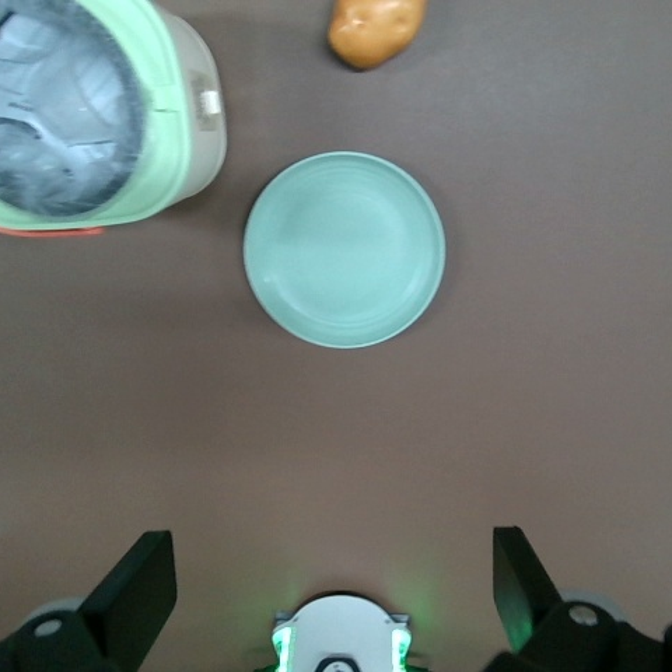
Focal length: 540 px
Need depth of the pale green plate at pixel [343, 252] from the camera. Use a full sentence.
The estimated depth of the pale green plate from the camera is 55.5 cm.
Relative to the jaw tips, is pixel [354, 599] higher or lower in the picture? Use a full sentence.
Pixel [354, 599] is lower in the picture.
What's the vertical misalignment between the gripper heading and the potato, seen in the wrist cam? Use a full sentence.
Aligning the fingers with the potato, as seen in the wrist camera, takes a vertical move of 26.5 cm up.
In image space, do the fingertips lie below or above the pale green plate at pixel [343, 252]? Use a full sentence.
The fingertips appear below the pale green plate at pixel [343, 252] in the picture.
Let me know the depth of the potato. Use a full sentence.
The estimated depth of the potato from the camera is 43.9 cm.
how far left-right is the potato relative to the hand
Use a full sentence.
Measured left/right from the fingertips, the potato sits 0.7 cm to the right.
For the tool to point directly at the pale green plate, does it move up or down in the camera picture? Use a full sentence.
To point straight at the pale green plate, the robot's hand shifts in its camera picture up.
